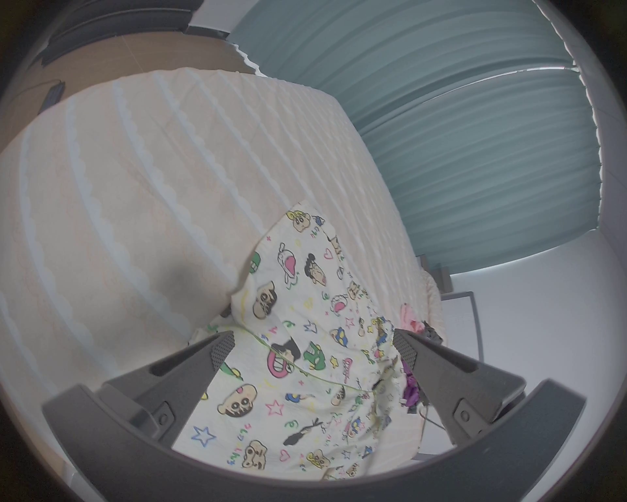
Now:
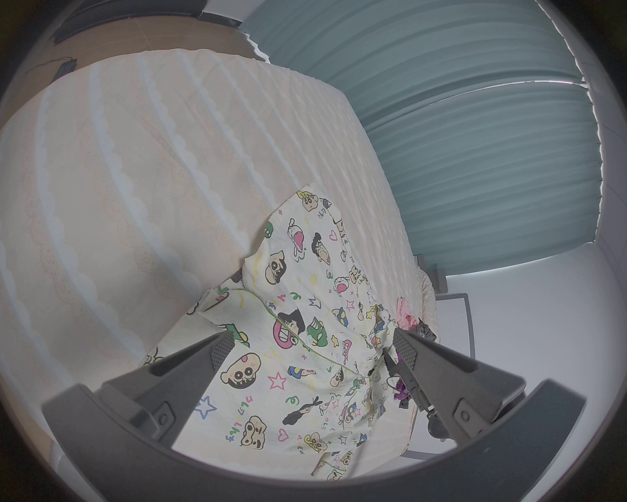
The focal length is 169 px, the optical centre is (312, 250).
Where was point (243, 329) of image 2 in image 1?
[235, 365]
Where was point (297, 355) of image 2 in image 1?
[293, 382]
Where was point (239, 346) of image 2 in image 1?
[233, 380]
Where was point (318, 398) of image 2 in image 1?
[318, 420]
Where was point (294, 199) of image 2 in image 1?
[283, 221]
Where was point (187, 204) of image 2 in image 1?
[169, 243]
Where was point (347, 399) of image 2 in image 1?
[350, 415]
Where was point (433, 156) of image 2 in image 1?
[430, 155]
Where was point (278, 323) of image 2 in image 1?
[272, 353]
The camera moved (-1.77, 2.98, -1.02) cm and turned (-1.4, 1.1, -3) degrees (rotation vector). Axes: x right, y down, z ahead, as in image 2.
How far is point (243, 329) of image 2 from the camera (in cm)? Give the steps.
Same point in image 1: (235, 365)
Lens distortion: too large to triangulate
Estimated depth ≈ 16.5 cm
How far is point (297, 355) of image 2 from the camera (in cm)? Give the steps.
Same point in image 1: (293, 382)
Lens distortion: too large to triangulate
Estimated depth ≈ 20.7 cm
